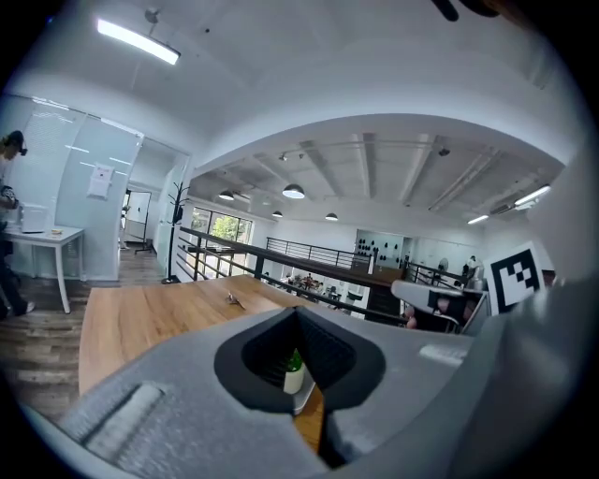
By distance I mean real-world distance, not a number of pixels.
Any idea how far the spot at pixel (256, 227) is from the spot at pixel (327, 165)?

459cm

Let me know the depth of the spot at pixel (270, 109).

143cm

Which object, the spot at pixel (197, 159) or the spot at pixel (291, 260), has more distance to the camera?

The spot at pixel (197, 159)

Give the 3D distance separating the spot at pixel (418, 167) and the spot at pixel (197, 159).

510cm

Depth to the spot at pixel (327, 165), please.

420cm

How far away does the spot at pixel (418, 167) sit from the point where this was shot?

277cm

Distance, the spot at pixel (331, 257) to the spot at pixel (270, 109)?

635cm

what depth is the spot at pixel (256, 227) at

713cm

